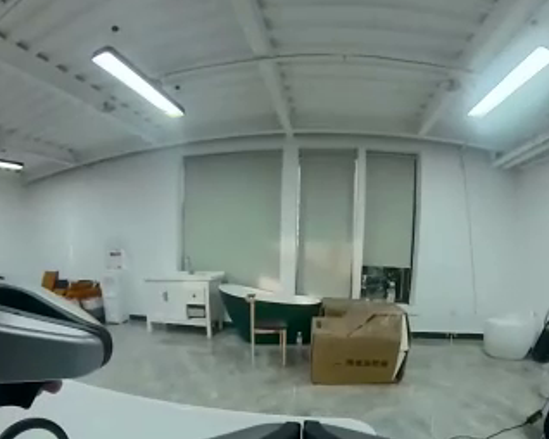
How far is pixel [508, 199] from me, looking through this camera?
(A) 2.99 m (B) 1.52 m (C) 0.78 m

A

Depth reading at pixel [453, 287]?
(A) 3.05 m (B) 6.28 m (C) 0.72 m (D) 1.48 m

A

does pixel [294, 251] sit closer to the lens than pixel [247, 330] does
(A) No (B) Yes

A

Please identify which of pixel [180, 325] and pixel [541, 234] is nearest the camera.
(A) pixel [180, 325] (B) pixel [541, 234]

B

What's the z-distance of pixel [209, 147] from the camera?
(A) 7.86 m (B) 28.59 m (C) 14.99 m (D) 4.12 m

D

